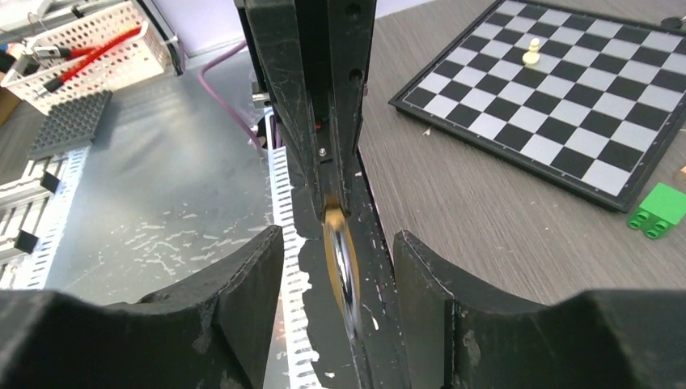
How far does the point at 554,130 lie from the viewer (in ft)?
1.388

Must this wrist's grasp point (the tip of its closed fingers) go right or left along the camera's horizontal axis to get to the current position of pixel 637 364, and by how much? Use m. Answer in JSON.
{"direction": "right", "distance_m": 0.029}

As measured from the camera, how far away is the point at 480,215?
1.326 feet

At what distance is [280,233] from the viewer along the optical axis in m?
0.136

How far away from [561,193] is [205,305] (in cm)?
43.2

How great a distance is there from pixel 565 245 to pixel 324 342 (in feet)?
0.894

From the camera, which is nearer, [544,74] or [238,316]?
[238,316]

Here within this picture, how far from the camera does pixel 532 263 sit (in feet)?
1.189

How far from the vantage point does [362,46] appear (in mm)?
173

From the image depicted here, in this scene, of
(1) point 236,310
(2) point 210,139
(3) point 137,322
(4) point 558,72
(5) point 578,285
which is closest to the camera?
(3) point 137,322

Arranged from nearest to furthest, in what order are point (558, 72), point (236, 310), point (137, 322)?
point (137, 322) → point (236, 310) → point (558, 72)

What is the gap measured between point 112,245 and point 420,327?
1.734 ft

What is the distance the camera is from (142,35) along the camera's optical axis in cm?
64.0

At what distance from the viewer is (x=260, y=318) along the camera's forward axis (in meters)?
0.104

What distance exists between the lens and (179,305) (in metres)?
0.066

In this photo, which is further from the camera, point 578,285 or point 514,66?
point 514,66

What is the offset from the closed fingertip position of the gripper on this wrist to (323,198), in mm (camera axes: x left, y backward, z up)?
(9, -52, 15)

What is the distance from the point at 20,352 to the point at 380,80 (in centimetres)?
58.1

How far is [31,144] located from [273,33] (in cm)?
71.6

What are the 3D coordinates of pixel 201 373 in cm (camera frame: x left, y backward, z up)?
(2.7, -6.6, -3.3)

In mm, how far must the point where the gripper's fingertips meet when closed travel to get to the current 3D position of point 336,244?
45

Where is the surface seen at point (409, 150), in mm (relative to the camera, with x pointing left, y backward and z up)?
(-88, -478, 62)

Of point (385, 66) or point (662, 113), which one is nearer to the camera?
point (662, 113)

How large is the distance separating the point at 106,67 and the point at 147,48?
93 millimetres

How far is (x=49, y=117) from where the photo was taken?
2.207ft

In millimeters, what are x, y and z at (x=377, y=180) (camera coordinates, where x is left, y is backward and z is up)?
(-43, -462, 20)

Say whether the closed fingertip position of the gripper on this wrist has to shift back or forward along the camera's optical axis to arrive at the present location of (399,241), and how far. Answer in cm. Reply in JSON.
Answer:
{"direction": "back", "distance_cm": 2.0}
